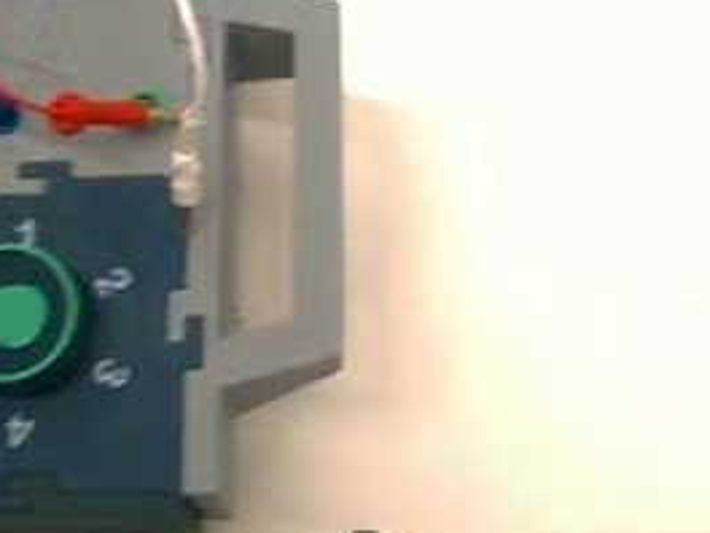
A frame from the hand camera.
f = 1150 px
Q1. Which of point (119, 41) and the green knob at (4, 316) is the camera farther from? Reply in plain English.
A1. Point (119, 41) is deeper.

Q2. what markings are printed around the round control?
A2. there are white numbers around it, with 1, 2, 3 and 4 in view.

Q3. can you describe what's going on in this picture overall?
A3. a grey device with a handle-like frame on its right side fills the left part of the view, with a dark panel and a round control on it. a couple of leads run across its upper part. the rest of the picture is bright and mostly empty.

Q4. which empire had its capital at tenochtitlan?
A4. the aztec empire had its capital there.

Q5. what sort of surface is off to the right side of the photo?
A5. a pale, washed-out, plain surface

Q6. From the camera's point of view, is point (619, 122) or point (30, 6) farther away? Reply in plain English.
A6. I'd go with point (619, 122).

